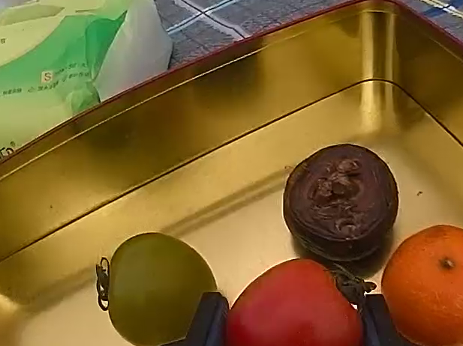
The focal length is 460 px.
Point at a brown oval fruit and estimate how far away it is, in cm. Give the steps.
Location: (340, 196)
Edge pixels: (284, 202), (398, 202)
Span in the image = 398 - 284 = 114 px
Physical span ≈ 3.9 cm
Depth = focal length · physical span / span in the image = 460 · 3.9 / 114 = 15.7 cm
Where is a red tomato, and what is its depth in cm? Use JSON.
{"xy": [294, 332], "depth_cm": 10.2}
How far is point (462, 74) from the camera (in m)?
0.161
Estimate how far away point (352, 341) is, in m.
0.106
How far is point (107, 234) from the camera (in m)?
0.184
